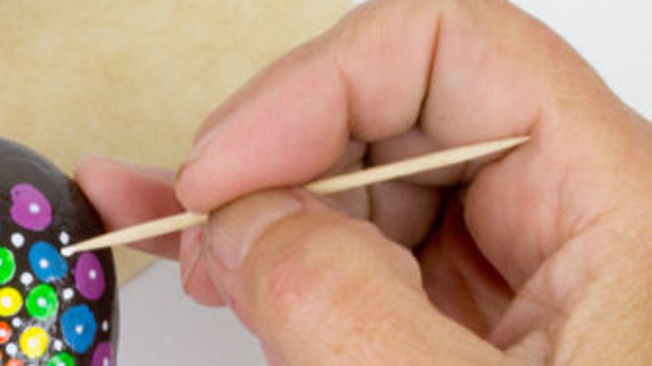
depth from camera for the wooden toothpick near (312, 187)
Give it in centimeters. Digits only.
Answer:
29.9
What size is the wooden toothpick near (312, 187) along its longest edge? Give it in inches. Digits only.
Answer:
2.5
